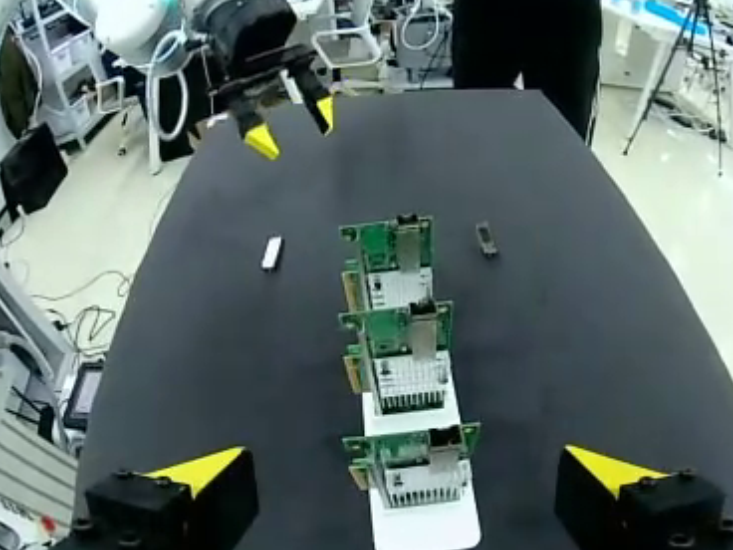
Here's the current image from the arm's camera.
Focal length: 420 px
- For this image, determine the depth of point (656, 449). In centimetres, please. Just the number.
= 27
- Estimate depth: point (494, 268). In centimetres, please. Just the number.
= 44
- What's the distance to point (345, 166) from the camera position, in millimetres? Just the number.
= 611
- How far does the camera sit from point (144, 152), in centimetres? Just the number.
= 262
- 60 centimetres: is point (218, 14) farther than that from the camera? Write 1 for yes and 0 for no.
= 0
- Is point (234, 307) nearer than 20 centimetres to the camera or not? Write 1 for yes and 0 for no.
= 0
